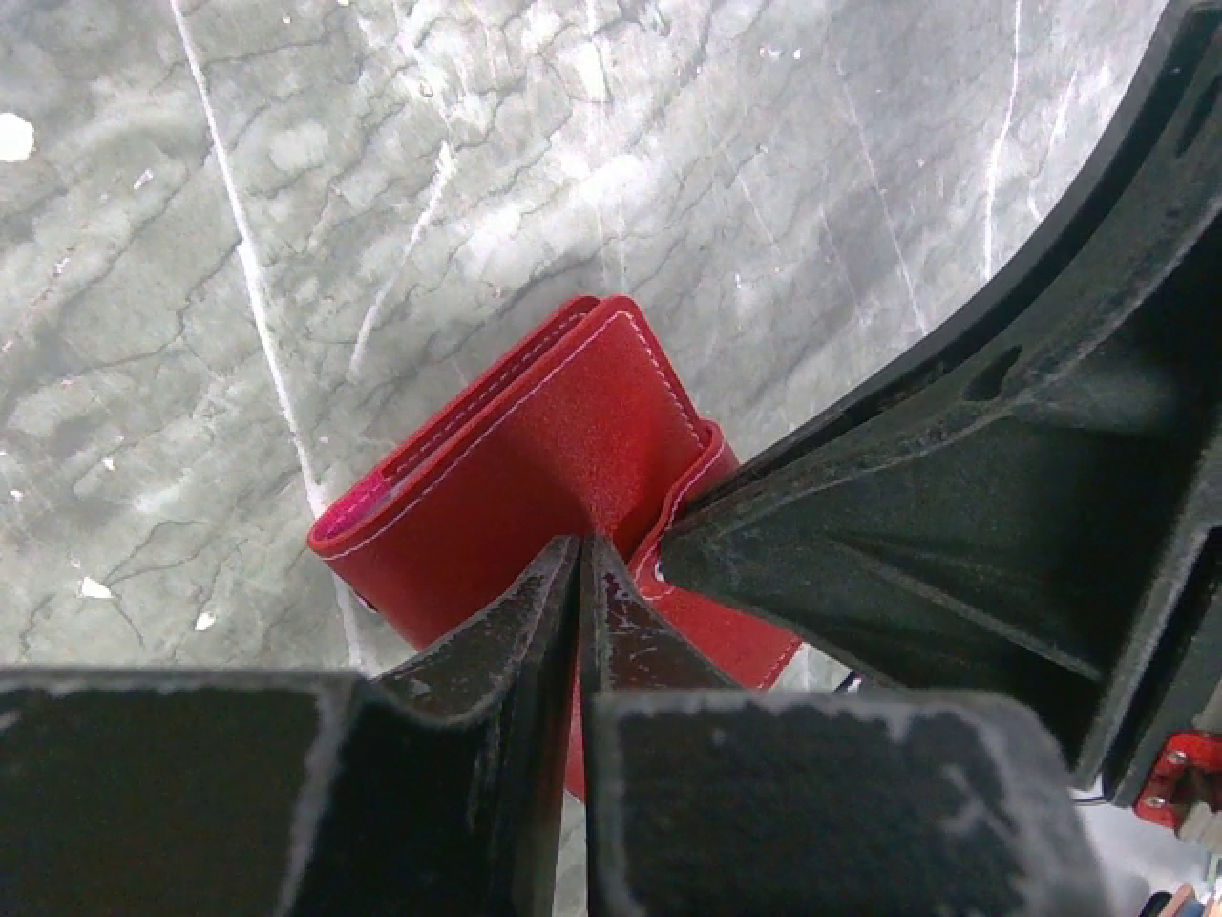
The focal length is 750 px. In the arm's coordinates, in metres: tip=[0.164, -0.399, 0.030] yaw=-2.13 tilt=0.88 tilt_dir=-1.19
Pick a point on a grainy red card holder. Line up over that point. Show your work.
Grainy red card holder: at (579, 438)
Spot straight below the gripper: (555, 530)
Error right in the picture ≈ -0.005 m (measured parallel to the ground, though from here the point appears right of the landing spot)
Error up in the picture ≈ 0.024 m
Picture right, in the arm's axes = (cos(yaw), sin(yaw)) = (cos(-2.13), sin(-2.13)) = (-0.531, -0.848)
Picture up, in the arm's axes = (-sin(yaw), cos(yaw)) = (0.848, -0.531)
Move = error right × picture right + error up × picture up = -0.005 × (-0.531, -0.848) + 0.024 × (0.848, -0.531) = (0.023, -0.009) m
New position = tip + move = (0.164, -0.399) + (0.023, -0.009) = (0.187, -0.408) m
Length of the move = √(0.023² + (-0.009)²) = 0.025 m
Lined up before the move (within 0.02 m)? 0.025 ≥ 0.02, so no
